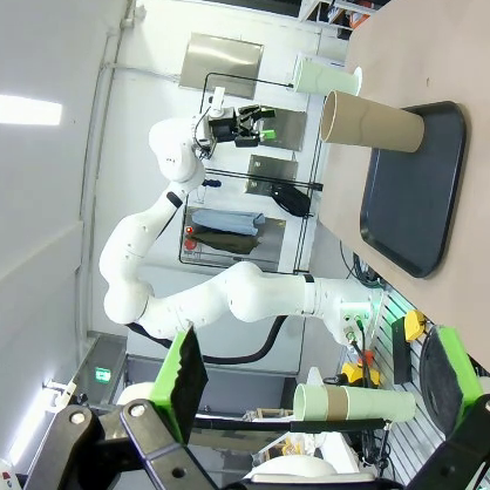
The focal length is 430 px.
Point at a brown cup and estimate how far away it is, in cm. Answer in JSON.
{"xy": [358, 121], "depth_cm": 63.2}
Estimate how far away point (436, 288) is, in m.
0.574
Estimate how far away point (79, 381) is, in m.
4.010
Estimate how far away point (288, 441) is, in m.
1.320
